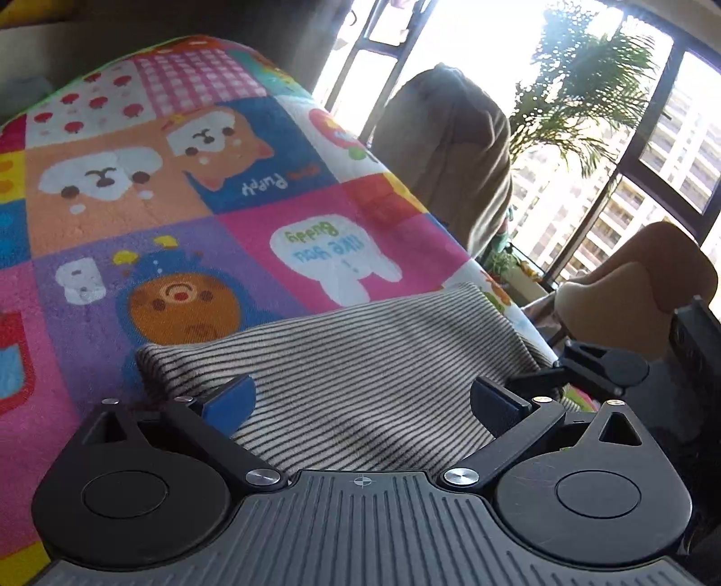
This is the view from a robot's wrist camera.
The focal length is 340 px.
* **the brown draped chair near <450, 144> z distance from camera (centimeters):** 107.4
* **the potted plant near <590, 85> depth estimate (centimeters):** 126.8
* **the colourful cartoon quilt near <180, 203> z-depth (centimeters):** 30.2
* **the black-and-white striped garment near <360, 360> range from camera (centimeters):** 18.8
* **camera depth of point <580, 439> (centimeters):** 6.5
